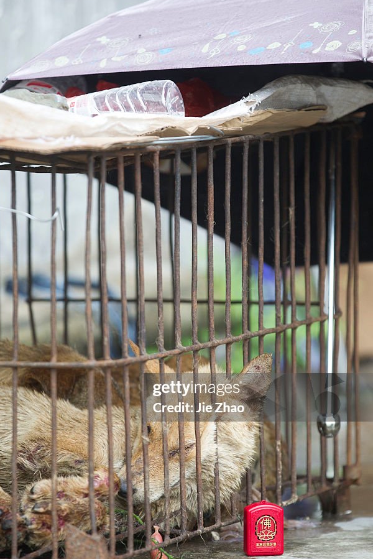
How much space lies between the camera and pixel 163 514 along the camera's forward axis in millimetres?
3725

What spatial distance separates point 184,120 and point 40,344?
1.91 m

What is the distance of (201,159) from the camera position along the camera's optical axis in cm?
452

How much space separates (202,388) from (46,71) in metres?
1.78

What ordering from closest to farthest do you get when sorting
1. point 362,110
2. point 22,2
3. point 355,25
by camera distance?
point 355,25, point 362,110, point 22,2

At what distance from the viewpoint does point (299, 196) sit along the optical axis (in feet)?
16.0

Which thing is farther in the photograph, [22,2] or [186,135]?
[22,2]

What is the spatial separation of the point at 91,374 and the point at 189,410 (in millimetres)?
732

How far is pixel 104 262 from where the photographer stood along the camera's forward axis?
10.2ft

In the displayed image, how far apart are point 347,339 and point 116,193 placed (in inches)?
149

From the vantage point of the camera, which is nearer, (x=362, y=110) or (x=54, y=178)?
(x=54, y=178)

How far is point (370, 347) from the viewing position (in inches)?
380

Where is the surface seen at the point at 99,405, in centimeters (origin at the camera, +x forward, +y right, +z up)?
(432, -48, -69)

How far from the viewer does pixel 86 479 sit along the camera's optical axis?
10.7 ft

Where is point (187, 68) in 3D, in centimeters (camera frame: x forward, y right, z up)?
(380, 0, 101)

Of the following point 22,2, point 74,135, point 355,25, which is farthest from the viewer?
point 22,2

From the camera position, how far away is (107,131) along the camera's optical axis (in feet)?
9.81

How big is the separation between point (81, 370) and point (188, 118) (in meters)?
1.74

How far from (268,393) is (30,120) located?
1.80 m

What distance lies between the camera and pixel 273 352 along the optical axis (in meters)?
4.55

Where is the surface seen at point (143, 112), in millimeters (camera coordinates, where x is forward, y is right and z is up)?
(3529, -192, 745)

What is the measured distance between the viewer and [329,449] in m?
6.77

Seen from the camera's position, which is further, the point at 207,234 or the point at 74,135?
the point at 207,234
